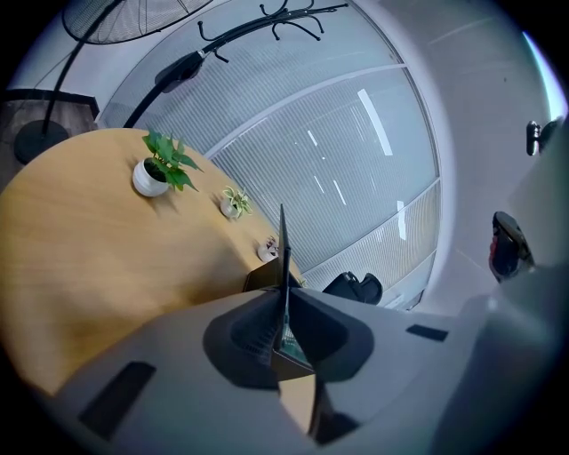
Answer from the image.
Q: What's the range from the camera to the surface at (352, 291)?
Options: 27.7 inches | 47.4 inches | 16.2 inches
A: 27.7 inches
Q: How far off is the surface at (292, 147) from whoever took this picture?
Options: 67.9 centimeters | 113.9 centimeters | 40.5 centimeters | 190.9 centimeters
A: 67.9 centimeters
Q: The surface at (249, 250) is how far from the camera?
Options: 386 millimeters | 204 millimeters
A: 386 millimeters
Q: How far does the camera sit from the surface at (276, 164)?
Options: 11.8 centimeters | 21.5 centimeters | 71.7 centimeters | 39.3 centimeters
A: 71.7 centimeters
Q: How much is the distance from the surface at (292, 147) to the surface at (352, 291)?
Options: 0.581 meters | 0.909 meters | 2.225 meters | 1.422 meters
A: 0.909 meters
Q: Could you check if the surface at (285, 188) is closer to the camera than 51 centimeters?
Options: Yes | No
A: No
